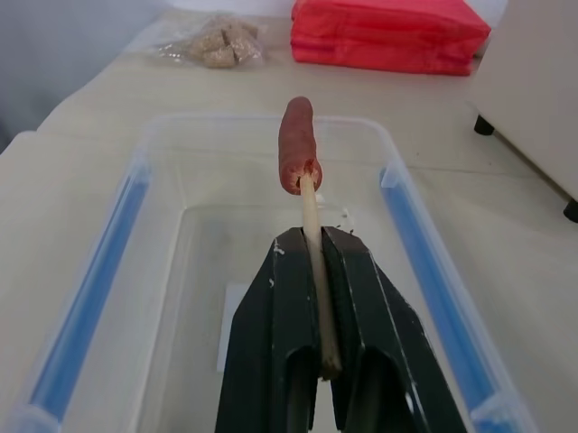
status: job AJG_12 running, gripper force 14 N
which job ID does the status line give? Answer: The job ID is AJG_12.
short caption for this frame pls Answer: Gripper holding a skewered sausage
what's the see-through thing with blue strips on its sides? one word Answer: Bin
How far does the camera sit from the surface at x=477, y=32 (inches)? Answer: 16.1
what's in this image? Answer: A dark gripper holds a wooden stick with a reddish-brown sausage-shaped piece on its end, above a clear plastic bin on a light tabletop.
Next: the surface at x=213, y=335 or the surface at x=348, y=24, which is closer to the camera? Answer: surface at x=213, y=335
Along the camera's viewing axis, how much farther is the surface at x=454, y=225 than the surface at x=371, y=303 (inches)? Answer: 7.2
I want to know how far the sausage at pixel x=298, y=144 is from the camera. (Unit: inches) Answer: 5.1
